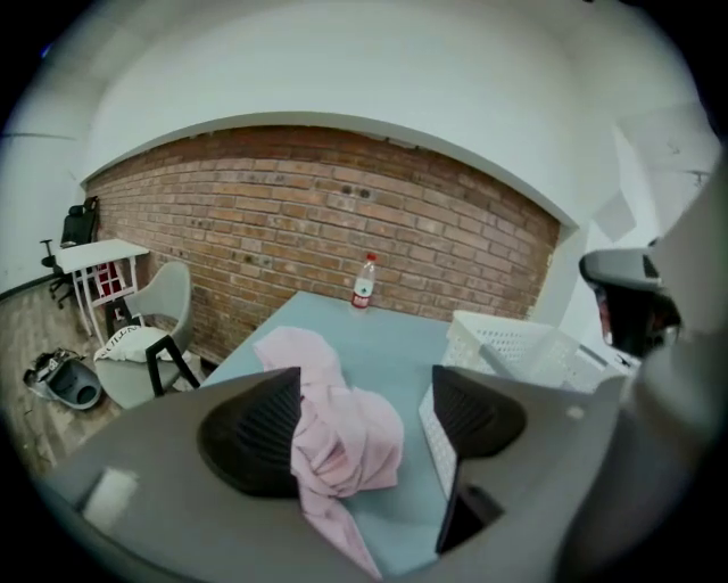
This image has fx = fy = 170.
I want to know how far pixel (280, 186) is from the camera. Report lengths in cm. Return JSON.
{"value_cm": 60.6}

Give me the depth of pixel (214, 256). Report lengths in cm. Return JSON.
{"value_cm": 68.0}

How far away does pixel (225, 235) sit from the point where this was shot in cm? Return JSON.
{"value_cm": 65.4}

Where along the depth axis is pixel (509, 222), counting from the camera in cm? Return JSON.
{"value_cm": 63.6}

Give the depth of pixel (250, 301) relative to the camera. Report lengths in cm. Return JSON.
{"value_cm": 74.1}

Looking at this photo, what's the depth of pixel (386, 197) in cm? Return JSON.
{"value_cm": 62.3}

